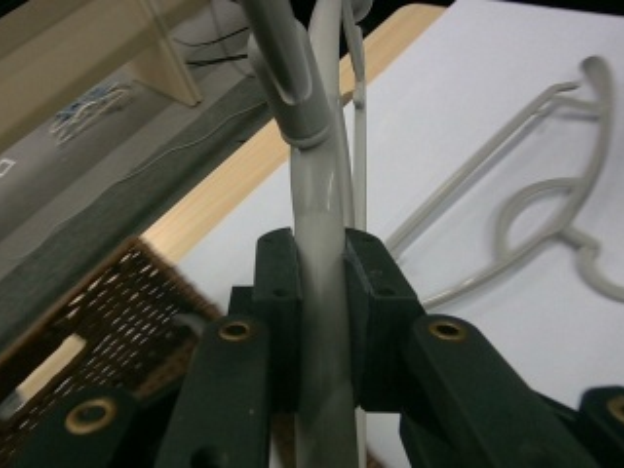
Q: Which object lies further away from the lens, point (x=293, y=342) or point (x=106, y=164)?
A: point (x=106, y=164)
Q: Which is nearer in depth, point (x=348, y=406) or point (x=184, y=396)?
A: point (x=184, y=396)
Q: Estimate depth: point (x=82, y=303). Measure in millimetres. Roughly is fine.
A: 318
